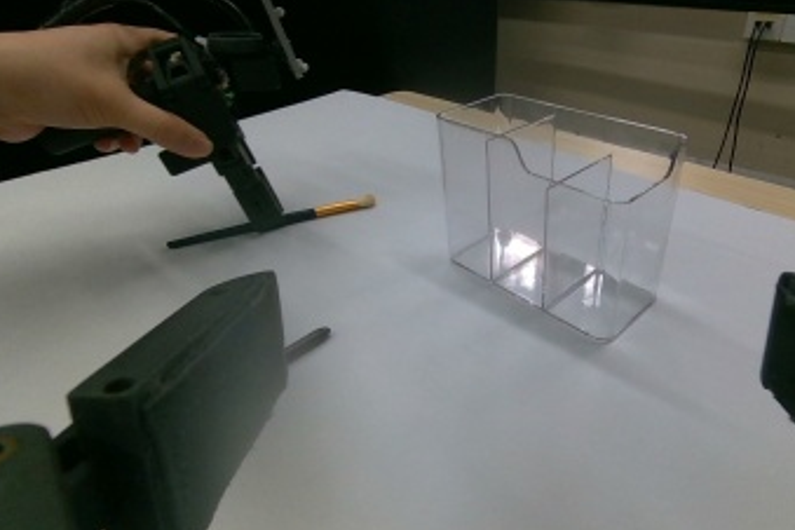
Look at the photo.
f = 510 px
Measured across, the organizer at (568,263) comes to 13.3 centimeters.
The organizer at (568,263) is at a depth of 26.5 centimeters.
